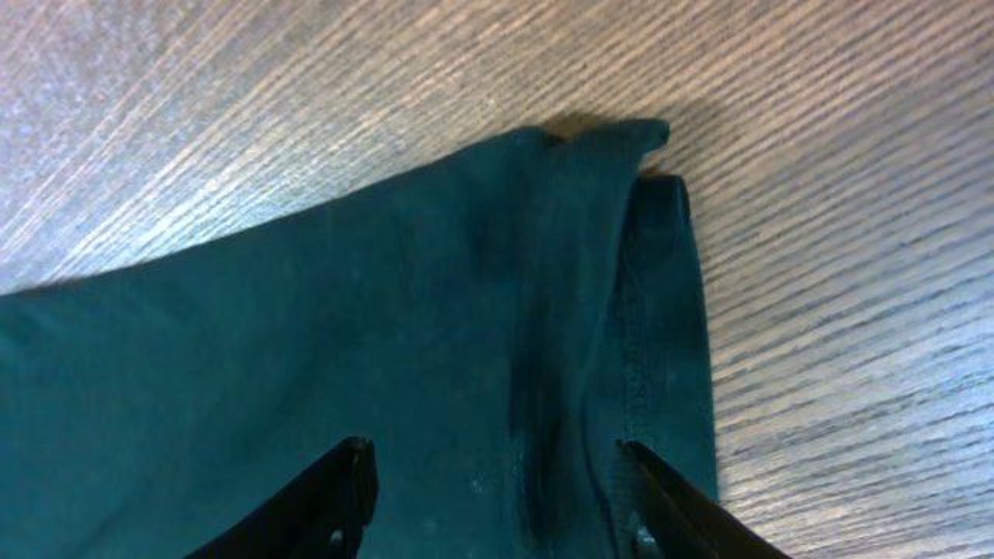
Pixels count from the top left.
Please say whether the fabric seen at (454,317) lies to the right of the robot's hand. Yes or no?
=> No
